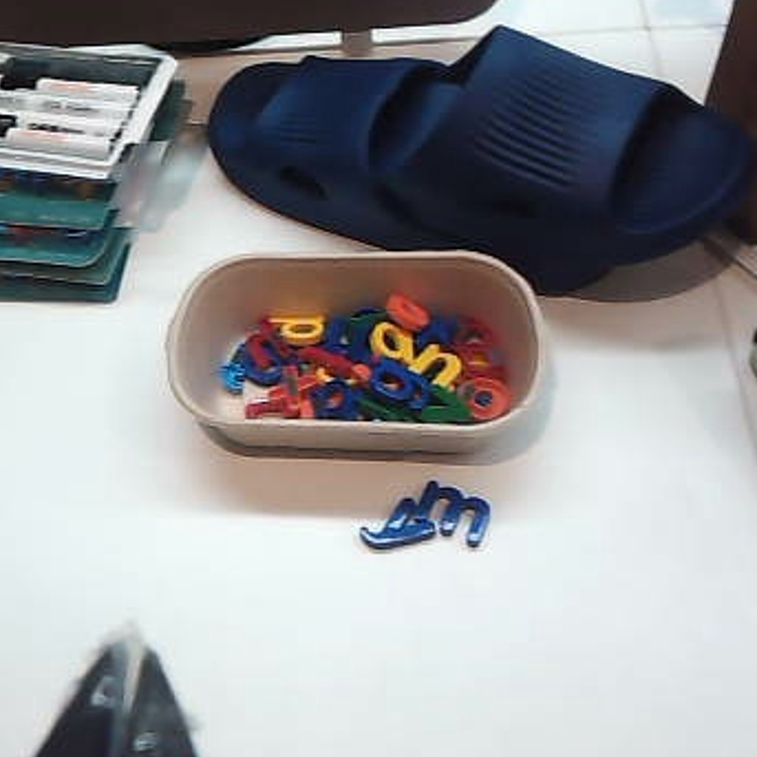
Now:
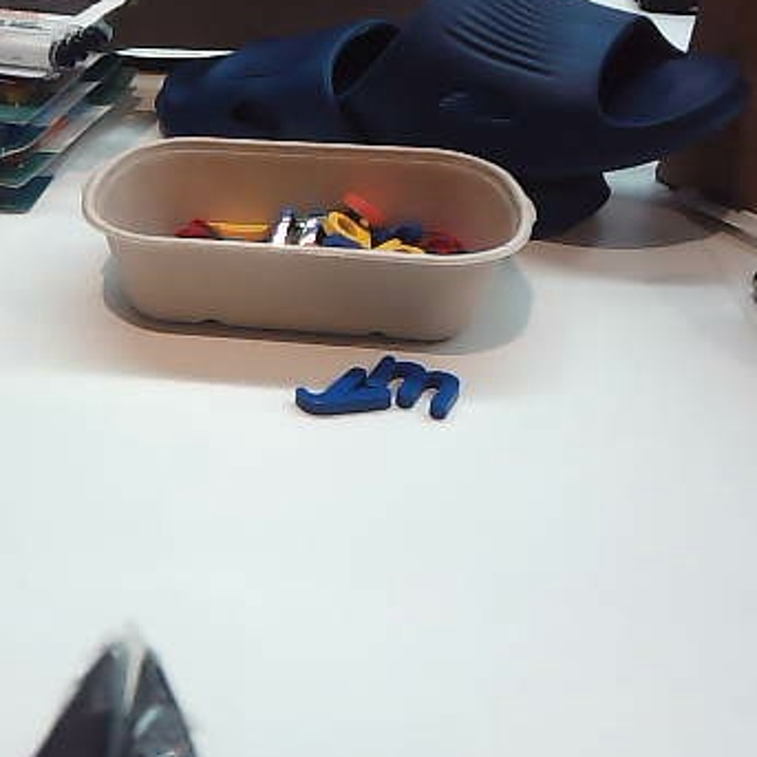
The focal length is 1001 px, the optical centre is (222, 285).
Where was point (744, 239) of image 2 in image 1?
[752, 278]
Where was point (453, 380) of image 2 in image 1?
[485, 506]
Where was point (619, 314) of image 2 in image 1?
[628, 398]
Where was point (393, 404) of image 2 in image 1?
[437, 534]
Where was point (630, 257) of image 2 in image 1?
[644, 311]
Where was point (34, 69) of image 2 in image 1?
[99, 168]
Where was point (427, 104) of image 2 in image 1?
[457, 198]
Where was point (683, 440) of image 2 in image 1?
[666, 556]
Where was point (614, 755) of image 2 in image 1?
out of view
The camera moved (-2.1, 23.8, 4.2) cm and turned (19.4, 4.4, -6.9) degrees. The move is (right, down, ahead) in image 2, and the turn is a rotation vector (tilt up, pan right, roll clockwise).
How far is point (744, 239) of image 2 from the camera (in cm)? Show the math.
In image 1: (752, 278)
Lens distortion: small
With the camera's turn undone = (752, 278) rotated by (-19.4, -4.4, 6.9) degrees = (665, 686)
Shift in y = 686 - 239 = 447 px
Pixels from centre = 686 - 285 = 401 px
Depth = (focal length * move down - pixels from centre * move ahead) / shift = (1001 * 23.8 - 401 * 4.2) / 447 = (23823.8 - 1684.2) / 447 = 22139.6 / 447 = 49.5 cm
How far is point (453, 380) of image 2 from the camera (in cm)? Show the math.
In image 1: (485, 506)
Lens distortion: small
With the camera's turn undone = (485, 506) rotated by (-19.4, -4.4, 6.9) degrees = (383, 930)
Shift in y = 930 - 380 = 550 px
Pixels from centre = 930 - 285 = 645 px
Depth = (focal length * move down - pixels from centre * move ahead) / shift = (1001 * 23.8 - 645 * 4.2) / 550 = (23823.8 - 2709) / 550 = 21114.8 / 550 = 38.4 cm
